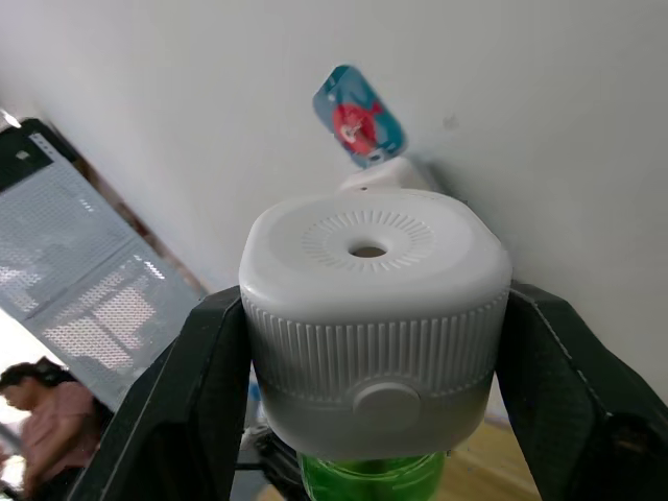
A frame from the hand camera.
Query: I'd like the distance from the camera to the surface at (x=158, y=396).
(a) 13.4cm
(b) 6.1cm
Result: b
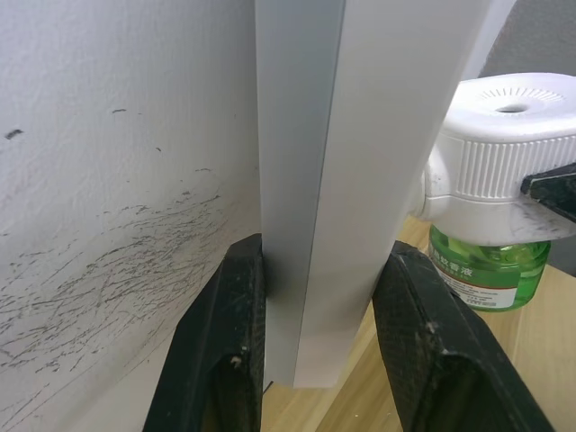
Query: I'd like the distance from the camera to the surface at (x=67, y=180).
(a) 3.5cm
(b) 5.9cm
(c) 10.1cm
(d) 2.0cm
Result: c
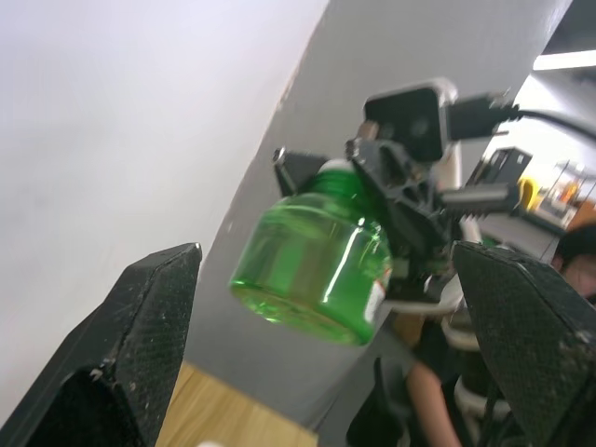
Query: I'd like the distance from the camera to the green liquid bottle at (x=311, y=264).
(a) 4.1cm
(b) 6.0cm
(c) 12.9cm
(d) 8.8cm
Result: c
